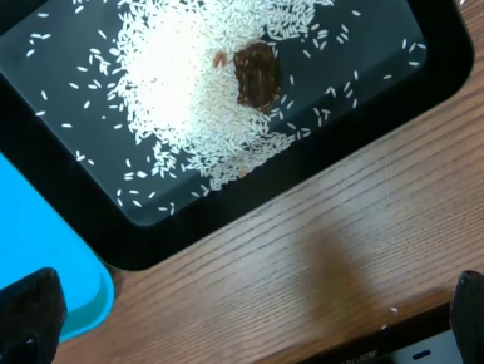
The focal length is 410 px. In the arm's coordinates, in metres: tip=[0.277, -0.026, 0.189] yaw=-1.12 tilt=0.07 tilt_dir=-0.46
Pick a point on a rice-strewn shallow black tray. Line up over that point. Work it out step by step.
Rice-strewn shallow black tray: pixel (6, 73)
Where the gripper would land: (241, 92)
Error right in the picture ≈ -0.154 m
Error up in the picture ≈ 0.009 m
Picture right, in the arm's axes = (cos(yaw), sin(yaw)) = (cos(-1.12), sin(-1.12)) = (0.436, -0.900)
Picture up, in the arm's axes = (-sin(yaw), cos(yaw)) = (0.900, 0.436)
Move = error right · picture right + error up · picture up = -0.154 · (0.436, -0.900) + 0.009 · (0.900, 0.436) = (-0.059, 0.143) m
New position = tip + move = (0.277, -0.026) + (-0.059, 0.143) = (0.218, 0.117) m
Length of the move = √((-0.059)² + 0.143²) = 0.155 m
Lined up already (within 0.02 m)? 0.155 ≥ 0.02, so no
